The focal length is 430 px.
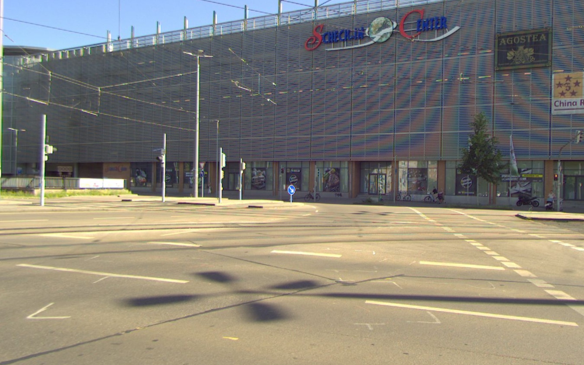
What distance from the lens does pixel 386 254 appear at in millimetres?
8266

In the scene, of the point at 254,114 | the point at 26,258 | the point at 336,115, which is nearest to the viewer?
the point at 26,258

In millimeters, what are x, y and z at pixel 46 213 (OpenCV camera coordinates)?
(-9040, 1095, 16247)

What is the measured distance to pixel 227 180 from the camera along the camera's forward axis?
63.0m

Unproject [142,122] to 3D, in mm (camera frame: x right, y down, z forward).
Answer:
(-22998, -8868, 66880)

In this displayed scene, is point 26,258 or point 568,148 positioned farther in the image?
point 568,148

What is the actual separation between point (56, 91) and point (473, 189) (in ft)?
234

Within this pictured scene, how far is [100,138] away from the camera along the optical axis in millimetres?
71146

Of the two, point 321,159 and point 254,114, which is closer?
point 321,159

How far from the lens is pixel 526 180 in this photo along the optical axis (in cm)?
4339

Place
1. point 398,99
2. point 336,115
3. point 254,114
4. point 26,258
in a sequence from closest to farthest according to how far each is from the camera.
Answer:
point 26,258 → point 398,99 → point 336,115 → point 254,114

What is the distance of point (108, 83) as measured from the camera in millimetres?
72545

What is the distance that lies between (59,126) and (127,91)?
13.7 meters

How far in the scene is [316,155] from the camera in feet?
176

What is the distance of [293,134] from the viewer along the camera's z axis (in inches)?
2174

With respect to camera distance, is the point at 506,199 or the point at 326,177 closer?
the point at 506,199

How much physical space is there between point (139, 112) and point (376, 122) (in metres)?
37.7

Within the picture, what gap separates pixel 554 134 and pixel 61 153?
7382cm

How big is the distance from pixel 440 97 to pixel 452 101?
1.31 metres

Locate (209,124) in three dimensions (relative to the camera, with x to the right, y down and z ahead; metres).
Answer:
(-11.61, -7.94, 61.20)

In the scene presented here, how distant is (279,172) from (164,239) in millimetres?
36630

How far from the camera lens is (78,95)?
7509cm

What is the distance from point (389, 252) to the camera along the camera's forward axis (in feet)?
27.8
